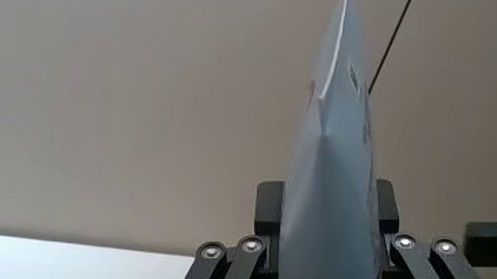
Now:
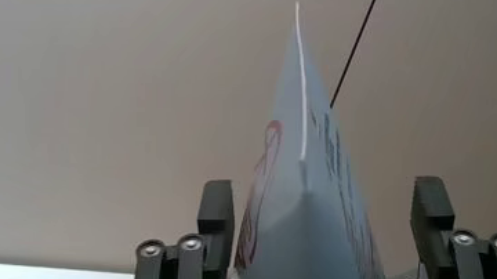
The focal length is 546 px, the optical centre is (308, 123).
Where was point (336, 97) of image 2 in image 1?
[373, 85]
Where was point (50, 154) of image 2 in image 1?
[89, 134]
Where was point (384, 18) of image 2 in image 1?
[425, 3]
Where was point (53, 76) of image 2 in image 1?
[93, 57]
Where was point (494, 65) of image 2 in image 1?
out of view
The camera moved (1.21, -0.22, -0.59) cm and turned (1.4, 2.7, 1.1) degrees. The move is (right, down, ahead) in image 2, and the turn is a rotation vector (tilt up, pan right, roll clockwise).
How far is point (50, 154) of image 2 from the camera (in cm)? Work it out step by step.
In image 1: (89, 134)
Lens distortion: small
With the camera's turn undone = (89, 134) rotated by (-1.4, -2.7, -1.1) degrees = (59, 152)
Shift in x = 59 − 50 = 9 px, too small to triangulate
Estimated depth ≈ 52.9 cm
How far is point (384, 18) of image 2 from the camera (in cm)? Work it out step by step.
In image 1: (425, 3)
Lens distortion: small
With the camera's turn undone = (425, 3) rotated by (-1.4, -2.7, -1.1) degrees = (396, 16)
Shift in x = 396 − 384 = 12 px
Pixels from centre = 396 − 308 = 88 px
Depth = (focal length × move right − pixels from centre × move ahead) ÷ shift = (546 × 1.21 − 88 × (-0.59)) ÷ 12 = (660.66 − (-51.92)) ÷ 12 = 712.58 ÷ 12 = 59.4 cm
